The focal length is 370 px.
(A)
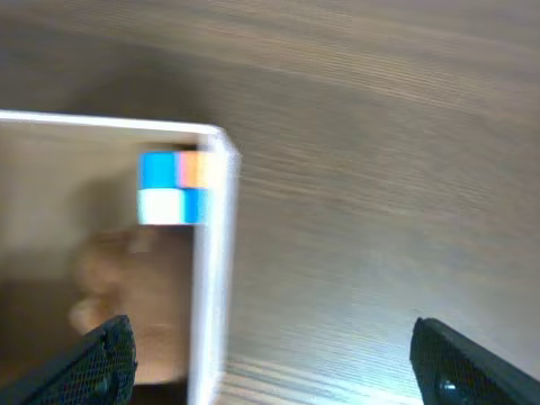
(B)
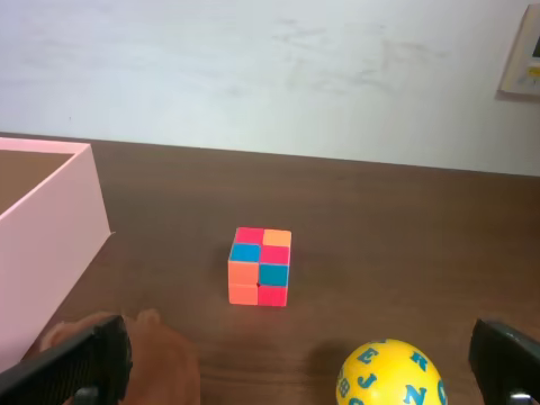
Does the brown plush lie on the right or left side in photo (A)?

left

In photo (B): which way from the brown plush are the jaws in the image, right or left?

right

